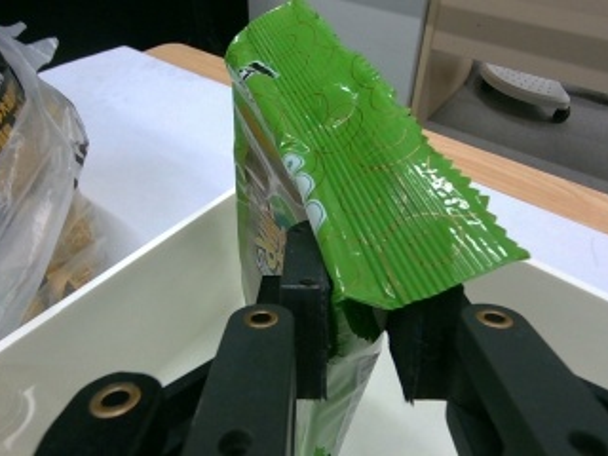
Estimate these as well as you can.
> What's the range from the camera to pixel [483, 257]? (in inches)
about 3.0 inches
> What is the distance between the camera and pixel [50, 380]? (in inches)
about 6.7 inches
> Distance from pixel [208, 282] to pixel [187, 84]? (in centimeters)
about 33.0 centimeters
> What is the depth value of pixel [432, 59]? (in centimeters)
about 136.4 centimeters
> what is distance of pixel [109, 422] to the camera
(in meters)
about 0.053 meters
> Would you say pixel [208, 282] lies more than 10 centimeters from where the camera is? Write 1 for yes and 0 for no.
1
